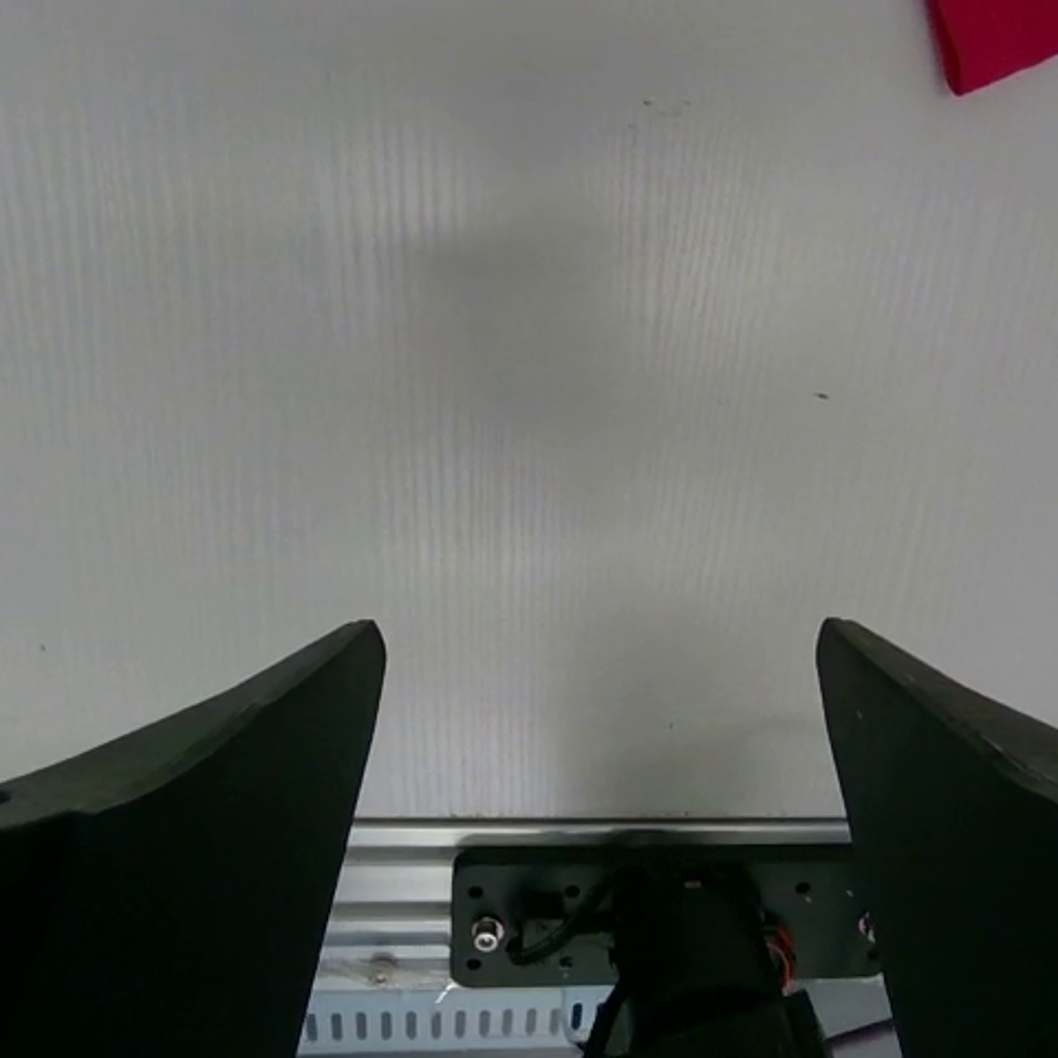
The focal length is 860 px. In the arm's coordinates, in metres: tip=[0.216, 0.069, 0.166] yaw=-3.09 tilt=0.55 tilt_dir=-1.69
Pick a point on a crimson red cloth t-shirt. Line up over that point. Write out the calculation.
Crimson red cloth t-shirt: at (990, 38)
Spot straight below the gripper: (556, 439)
Error right in the image ≈ 0.132 m
Error up in the image ≈ 0.122 m
Image right, in the arm's axes = (cos(yaw), sin(yaw)) = (cos(-3.09), sin(-3.09)) = (-0.999, -0.052)
Image up, in the arm's axes = (-sin(yaw), cos(yaw)) = (0.052, -0.999)
Move = error right · image right + error up · image up = 0.132 · (-0.999, -0.052) + 0.122 · (0.052, -0.999) = (-0.126, -0.129) m
Target = tip + move = (0.216, 0.069) + (-0.126, -0.129) = (0.090, -0.060) m
Distance to move = √((-0.126)² + (-0.129)²) = 0.180 m
Lined up already (within 0.02 m)? 0.180 ≥ 0.02, so no
